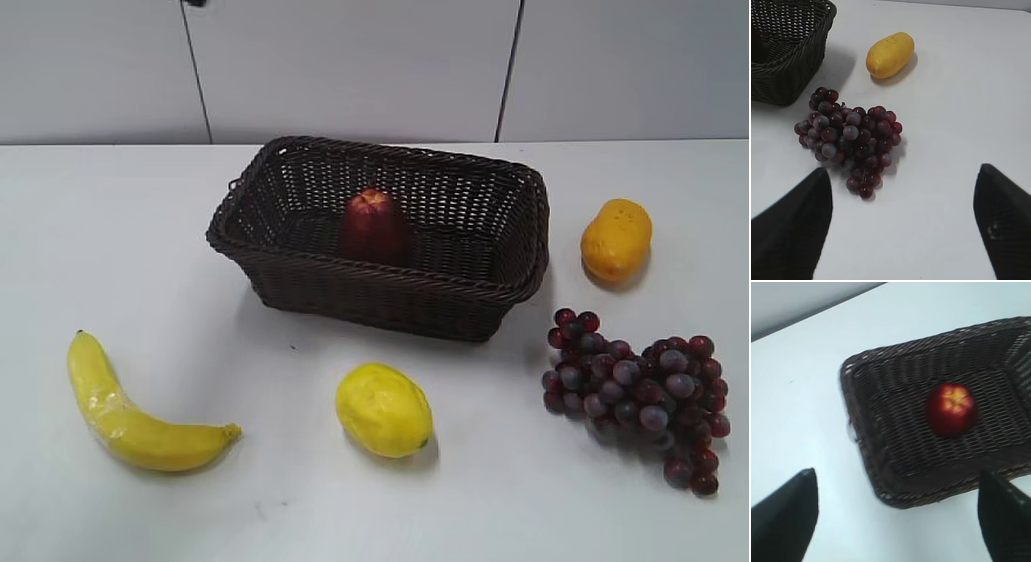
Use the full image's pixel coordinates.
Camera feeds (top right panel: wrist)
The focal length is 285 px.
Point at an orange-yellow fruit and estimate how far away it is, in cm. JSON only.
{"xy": [889, 55], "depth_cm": 48.2}
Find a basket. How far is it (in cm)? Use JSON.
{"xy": [784, 81], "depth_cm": 40.9}
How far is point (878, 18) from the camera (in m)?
0.65
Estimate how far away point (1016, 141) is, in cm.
42.8
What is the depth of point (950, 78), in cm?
51.9
